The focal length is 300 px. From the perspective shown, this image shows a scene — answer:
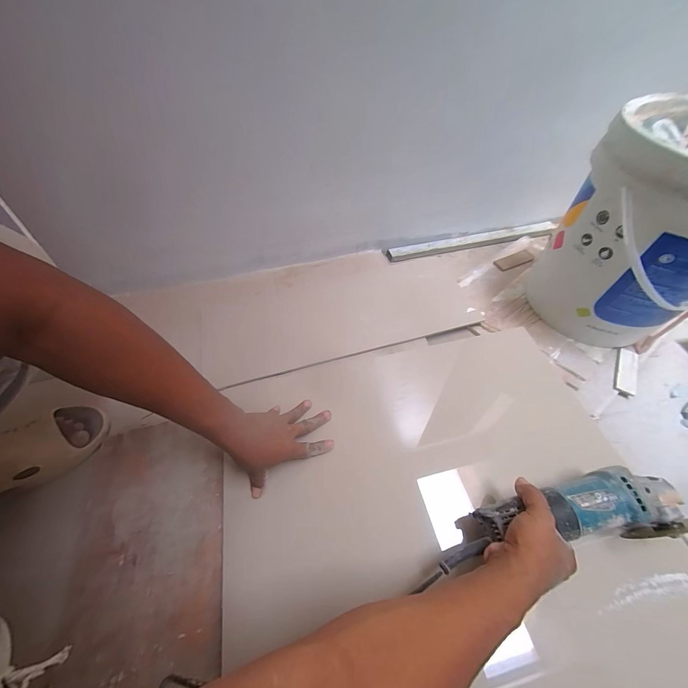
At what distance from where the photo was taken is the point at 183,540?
432 millimetres

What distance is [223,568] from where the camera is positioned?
40.6 cm

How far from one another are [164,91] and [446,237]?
678 mm

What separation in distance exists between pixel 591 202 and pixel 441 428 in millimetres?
2251

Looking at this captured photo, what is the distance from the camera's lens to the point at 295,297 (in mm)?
720

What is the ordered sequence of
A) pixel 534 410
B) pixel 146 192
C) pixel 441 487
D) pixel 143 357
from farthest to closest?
pixel 441 487, pixel 534 410, pixel 146 192, pixel 143 357

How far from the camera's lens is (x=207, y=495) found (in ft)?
1.530

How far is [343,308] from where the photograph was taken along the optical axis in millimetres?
709

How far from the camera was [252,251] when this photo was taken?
716 mm

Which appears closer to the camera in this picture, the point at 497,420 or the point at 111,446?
the point at 111,446

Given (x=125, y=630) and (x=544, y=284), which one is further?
(x=544, y=284)

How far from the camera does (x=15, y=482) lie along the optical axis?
453 millimetres

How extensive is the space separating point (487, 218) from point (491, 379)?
171.9 cm

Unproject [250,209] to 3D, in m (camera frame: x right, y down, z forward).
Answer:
(-0.190, -0.274, 0.615)

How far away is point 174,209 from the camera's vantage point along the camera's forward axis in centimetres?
55.5

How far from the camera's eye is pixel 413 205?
74.5 centimetres

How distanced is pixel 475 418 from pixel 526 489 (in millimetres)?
2189

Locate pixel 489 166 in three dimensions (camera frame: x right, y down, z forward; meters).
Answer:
(0.351, -0.428, 0.726)

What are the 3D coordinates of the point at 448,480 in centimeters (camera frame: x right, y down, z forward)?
(84.2, 109.5, 242.0)

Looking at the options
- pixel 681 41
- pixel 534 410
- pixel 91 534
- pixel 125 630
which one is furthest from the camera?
pixel 534 410

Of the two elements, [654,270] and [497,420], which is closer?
[654,270]

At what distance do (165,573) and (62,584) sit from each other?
14.1 cm

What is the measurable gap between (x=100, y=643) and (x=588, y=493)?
0.618 metres
